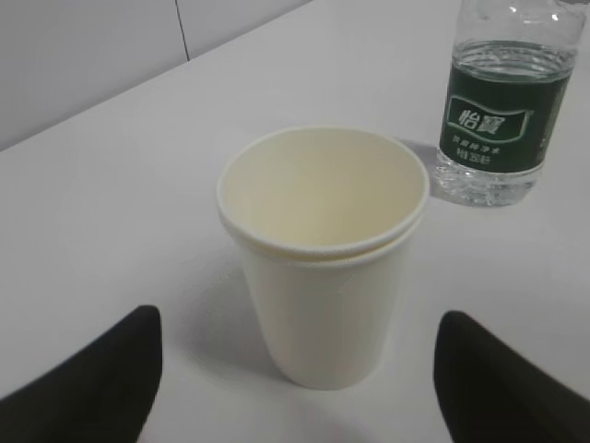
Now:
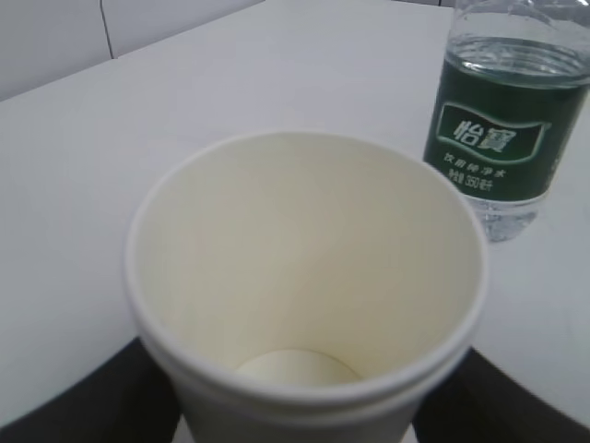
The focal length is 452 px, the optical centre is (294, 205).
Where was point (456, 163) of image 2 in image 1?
[461, 143]
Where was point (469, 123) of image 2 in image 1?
[469, 111]
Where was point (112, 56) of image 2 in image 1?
[188, 58]
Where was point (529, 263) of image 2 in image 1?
[523, 223]
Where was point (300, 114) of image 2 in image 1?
[344, 104]
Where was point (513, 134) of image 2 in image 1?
[503, 119]
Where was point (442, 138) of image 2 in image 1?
[451, 124]
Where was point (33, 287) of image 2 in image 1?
[149, 236]
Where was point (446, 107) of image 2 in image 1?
[452, 99]
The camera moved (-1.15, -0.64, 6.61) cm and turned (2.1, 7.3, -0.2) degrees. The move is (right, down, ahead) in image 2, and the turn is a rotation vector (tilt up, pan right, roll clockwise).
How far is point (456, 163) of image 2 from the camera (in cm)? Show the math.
In image 1: (461, 143)
Lens distortion: small
Without the rotation = (461, 143) rotated by (-2.1, -7.3, 0.2) degrees = (398, 162)
Disparity in x = 398 - 456 = -58 px
Pixels from centre = 398 - 294 = 104 px
Depth = (focal length * move right - pixels from centre * move ahead) / disparity = (452 * (-1.15) - 104 * 6.61) / (-58) = (-519.8 - 687.44) / (-58) = -1207.24 / (-58) = 20.8 cm
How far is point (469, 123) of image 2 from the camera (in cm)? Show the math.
In image 1: (469, 111)
Lens distortion: small
Without the rotation = (469, 111) rotated by (-2.1, -7.3, 0.2) degrees = (405, 132)
Disparity in x = 405 - 469 = -64 px
Pixels from centre = 405 - 294 = 111 px
Depth = (focal length * move right - pixels from centre * move ahead) / disparity = (452 * (-1.15) - 111 * 6.61) / (-64) = (-519.8 - 733.71) / (-64) = -1253.51 / (-64) = 19.6 cm
